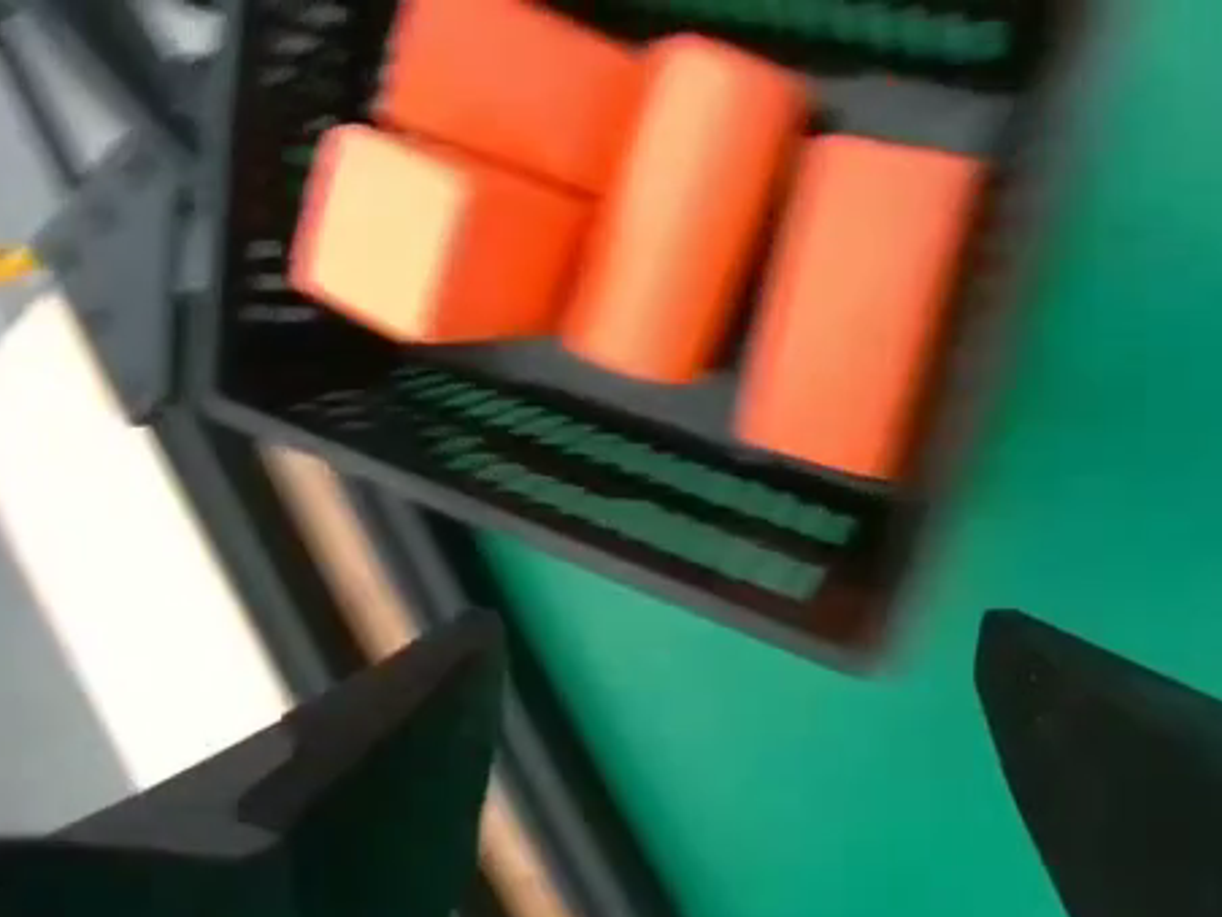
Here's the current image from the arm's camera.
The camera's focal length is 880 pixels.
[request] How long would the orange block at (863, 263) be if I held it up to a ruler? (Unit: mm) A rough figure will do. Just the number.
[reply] 54
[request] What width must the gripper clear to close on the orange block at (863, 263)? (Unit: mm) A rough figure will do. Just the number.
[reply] 32
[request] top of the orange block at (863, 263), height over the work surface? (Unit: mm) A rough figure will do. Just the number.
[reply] 39
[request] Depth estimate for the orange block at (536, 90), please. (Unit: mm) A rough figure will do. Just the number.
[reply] 164
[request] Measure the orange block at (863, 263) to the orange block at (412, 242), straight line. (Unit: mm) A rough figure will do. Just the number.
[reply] 77
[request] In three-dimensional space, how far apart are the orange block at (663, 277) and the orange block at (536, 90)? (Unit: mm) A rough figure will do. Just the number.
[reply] 42
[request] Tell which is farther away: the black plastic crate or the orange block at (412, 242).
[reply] black plastic crate
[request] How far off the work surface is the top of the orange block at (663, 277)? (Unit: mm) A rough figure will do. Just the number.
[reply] 34
